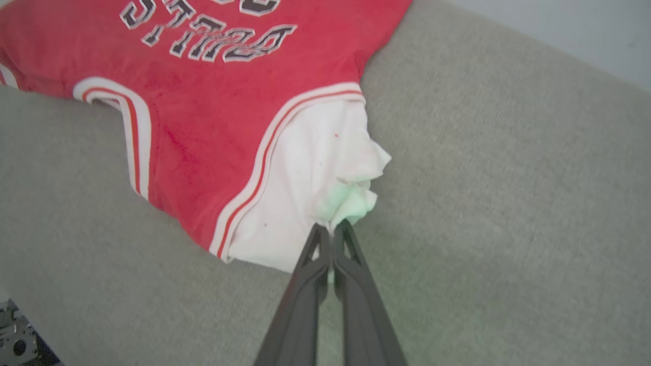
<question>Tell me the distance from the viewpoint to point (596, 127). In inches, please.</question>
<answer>8.2 in</answer>
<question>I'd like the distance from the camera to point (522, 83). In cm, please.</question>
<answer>22.2 cm</answer>
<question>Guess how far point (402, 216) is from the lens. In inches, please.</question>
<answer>7.2 in</answer>
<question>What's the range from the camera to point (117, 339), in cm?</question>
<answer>18.1 cm</answer>
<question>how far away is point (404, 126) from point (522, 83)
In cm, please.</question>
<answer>12.4 cm</answer>
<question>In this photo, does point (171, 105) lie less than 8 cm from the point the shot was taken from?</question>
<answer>no</answer>
